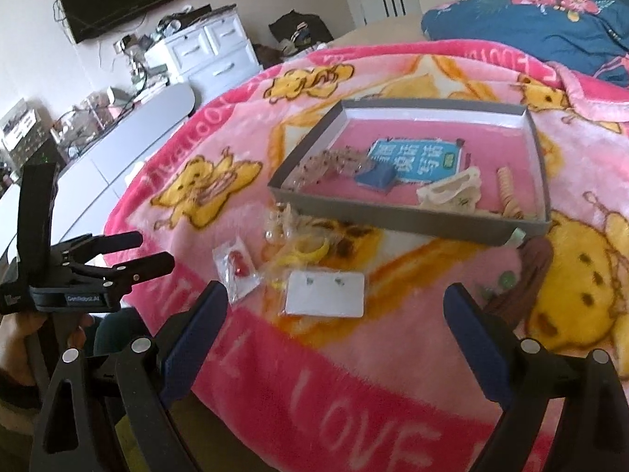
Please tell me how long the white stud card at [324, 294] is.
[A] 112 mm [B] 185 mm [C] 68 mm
[C]
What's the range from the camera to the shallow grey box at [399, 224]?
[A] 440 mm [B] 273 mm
[B]
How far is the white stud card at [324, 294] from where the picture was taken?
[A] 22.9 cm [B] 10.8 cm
[A]
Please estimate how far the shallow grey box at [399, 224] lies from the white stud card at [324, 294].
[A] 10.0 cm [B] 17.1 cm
[A]
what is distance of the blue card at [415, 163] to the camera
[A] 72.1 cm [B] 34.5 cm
[B]
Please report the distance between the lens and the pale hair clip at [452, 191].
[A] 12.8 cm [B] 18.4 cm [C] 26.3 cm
[C]
